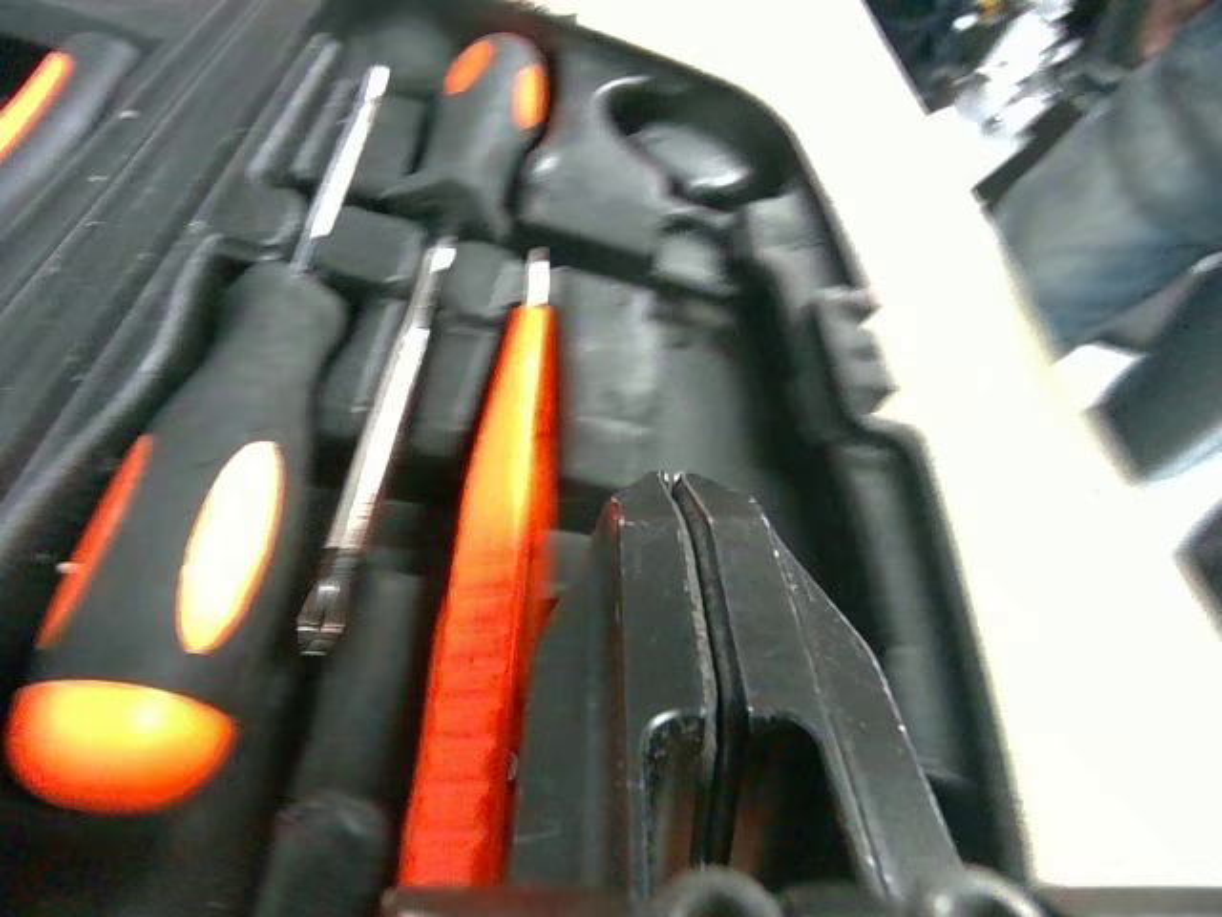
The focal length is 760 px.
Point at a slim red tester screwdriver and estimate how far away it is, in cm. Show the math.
Location: (485, 574)
Edges: (450, 565), (548, 581)
Span in the image = √((548 − 450)² + (581 − 565)²) = 99 px
True span ≈ 1.4 cm
Depth = focal length × true span ÷ span in the image = 760 × 1.4 ÷ 99 = 10.7 cm
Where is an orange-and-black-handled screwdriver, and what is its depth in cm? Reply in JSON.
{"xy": [174, 574], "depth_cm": 8.6}
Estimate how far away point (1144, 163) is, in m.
0.73
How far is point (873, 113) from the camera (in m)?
0.33
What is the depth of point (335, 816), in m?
0.09
